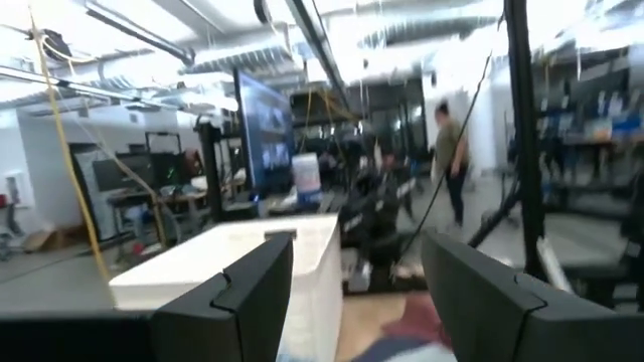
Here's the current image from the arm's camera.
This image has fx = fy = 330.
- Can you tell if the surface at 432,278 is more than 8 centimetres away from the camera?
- Yes.
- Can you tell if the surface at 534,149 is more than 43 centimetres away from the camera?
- Yes.
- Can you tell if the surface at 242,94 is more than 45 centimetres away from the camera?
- Yes.
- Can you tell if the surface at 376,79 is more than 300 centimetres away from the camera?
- Yes.
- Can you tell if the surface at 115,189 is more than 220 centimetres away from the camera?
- Yes.
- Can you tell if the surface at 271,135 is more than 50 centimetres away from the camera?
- Yes.
